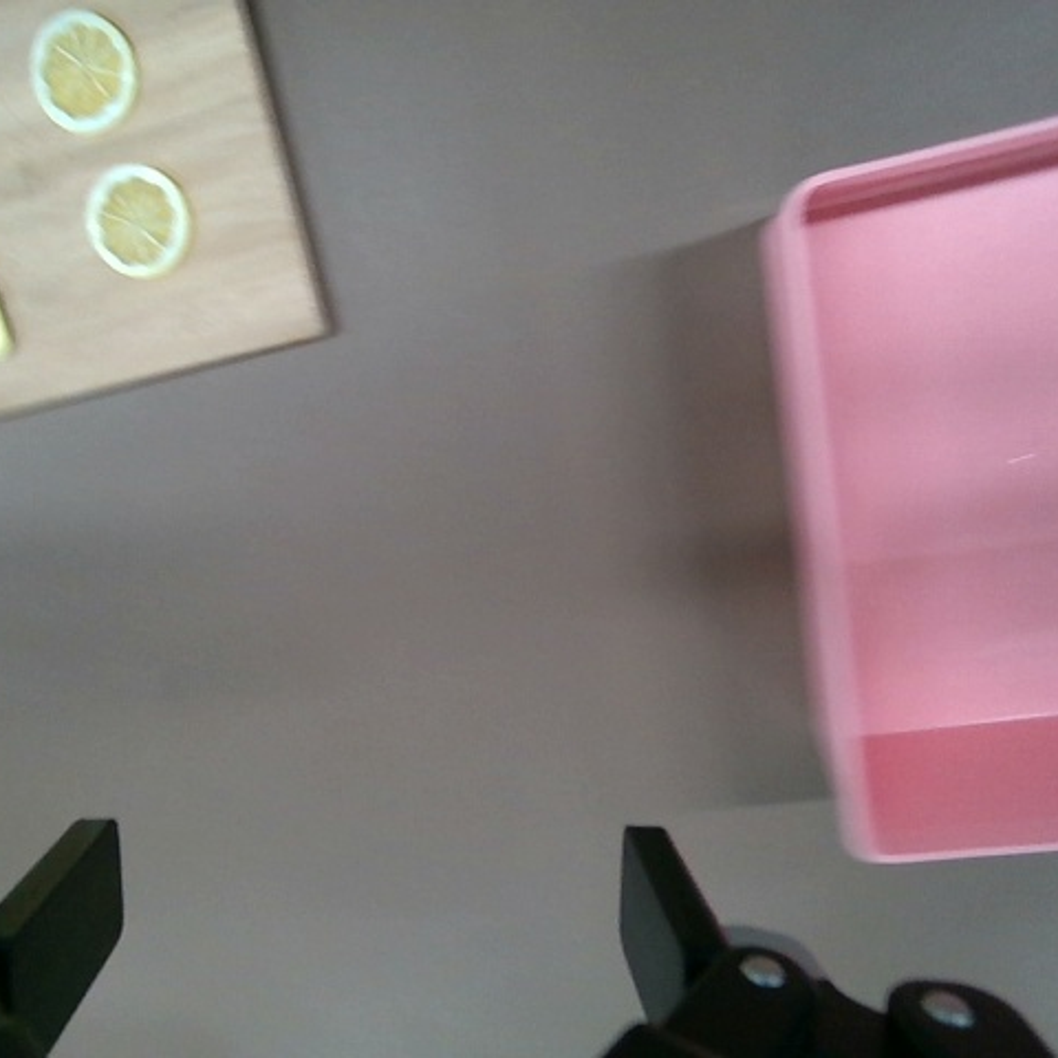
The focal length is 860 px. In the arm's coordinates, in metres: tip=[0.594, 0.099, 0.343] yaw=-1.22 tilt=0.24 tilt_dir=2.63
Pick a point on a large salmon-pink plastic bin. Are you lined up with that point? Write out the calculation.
Large salmon-pink plastic bin: pixel (951, 285)
Where the gripper would land: (518, 477)
Gap right in the picture ≈ 0.218 m
Gap up in the picture ≈ 0.104 m
Picture right, in the arm's axes = (cos(yaw), sin(yaw)) = (cos(-1.22), sin(-1.22)) = (0.344, -0.939)
Picture up, in the arm's axes = (-sin(yaw), cos(yaw)) = (0.939, 0.344)
Move = gap right × picture right + gap up × picture up = 0.218 × (0.344, -0.939) + 0.104 × (0.939, 0.344) = (0.173, -0.169) m
New position = tip + move = (0.594, 0.099) + (0.173, -0.169) = (0.767, -0.070) m
Distance to move = √(0.173² + (-0.169)²) = 0.242 m
Lined up (within 0.02 m)? 0.242 ≥ 0.02, so no
